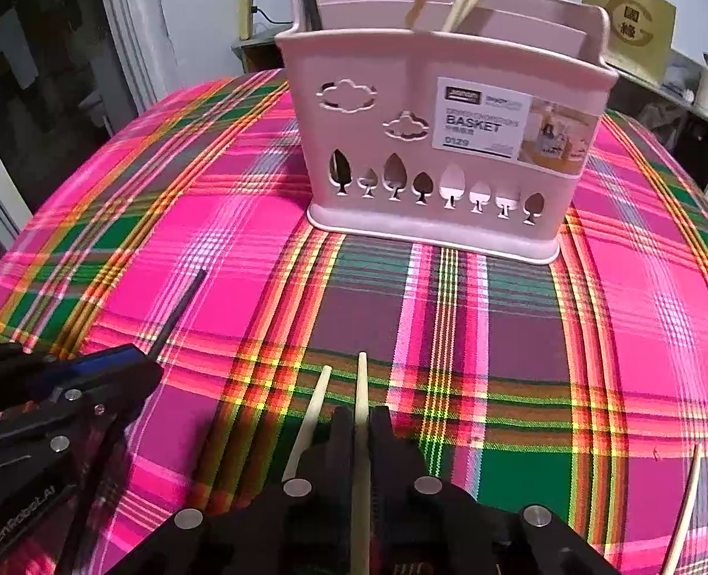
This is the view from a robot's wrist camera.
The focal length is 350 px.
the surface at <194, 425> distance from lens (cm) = 12.6
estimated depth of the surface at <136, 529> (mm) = 95
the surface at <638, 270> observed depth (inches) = 6.4
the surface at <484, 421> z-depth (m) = 0.119
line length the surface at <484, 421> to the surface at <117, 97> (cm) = 198.2
